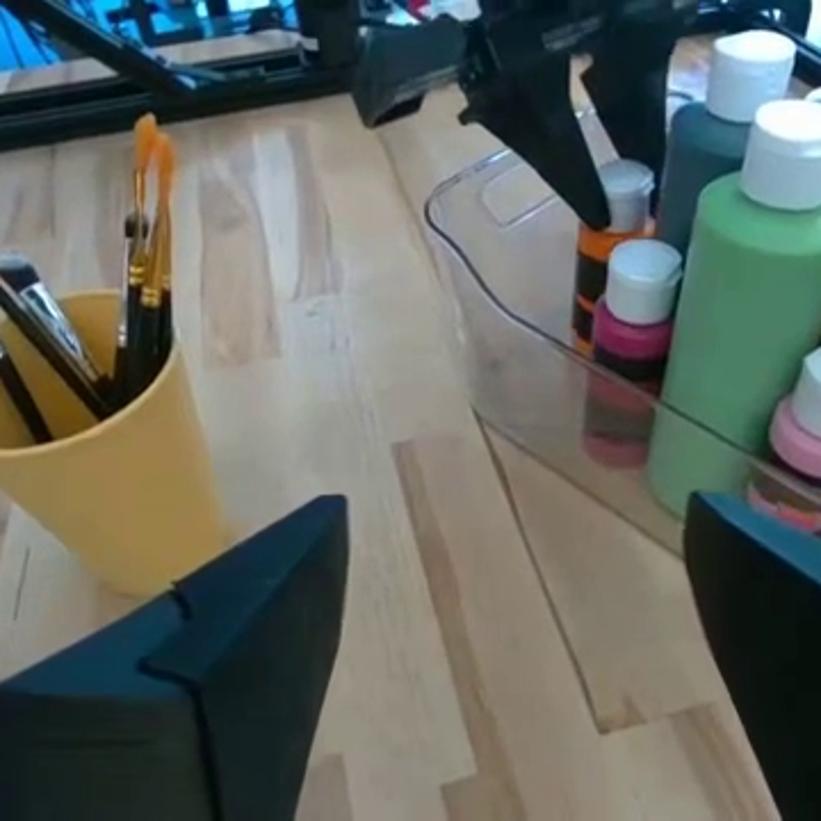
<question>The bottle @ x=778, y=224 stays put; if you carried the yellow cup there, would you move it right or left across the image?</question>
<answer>right</answer>
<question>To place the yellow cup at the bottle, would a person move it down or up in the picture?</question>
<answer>up</answer>
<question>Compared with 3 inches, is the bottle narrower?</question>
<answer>yes</answer>
